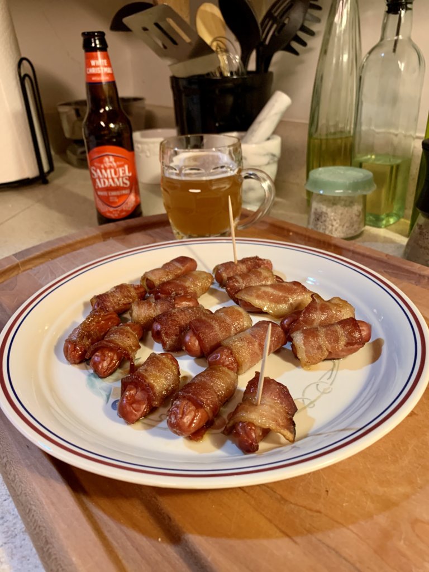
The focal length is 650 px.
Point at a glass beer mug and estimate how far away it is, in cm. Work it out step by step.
Position in the image: (208, 185)
Opposite edges: (163, 141), (247, 225)
Apparent size = sqrt((247 - 163)^2 + (225 - 141)^2) = 119 px
True size ≈ 11.4 cm
Depth = focal length * true size / apparent size = 650 * 11.4 / 119 = 62.3 cm
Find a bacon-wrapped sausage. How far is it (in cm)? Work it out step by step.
Position in the image: (262, 414)
Opposite edges: (236, 442), (287, 388)
Apparent size = sqrt((287 - 236)^2 + (442 - 388)^2) = 74 px
True size ≈ 4.8 cm
Depth = focal length * true size / apparent size = 650 * 4.8 / 74 = 42.2 cm
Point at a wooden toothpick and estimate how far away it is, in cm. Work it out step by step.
Position in the image: (263, 365)
Opposite edges: (257, 404), (270, 322)
Apparent size = sqrt((270 - 257)^2 + (404 - 322)^2) = 83 px
True size ≈ 5.5 cm
Depth = focal length * true size / apparent size = 650 * 5.5 / 83 = 43.1 cm
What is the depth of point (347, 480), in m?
0.40
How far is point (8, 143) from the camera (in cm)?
83.0
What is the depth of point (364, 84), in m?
0.67
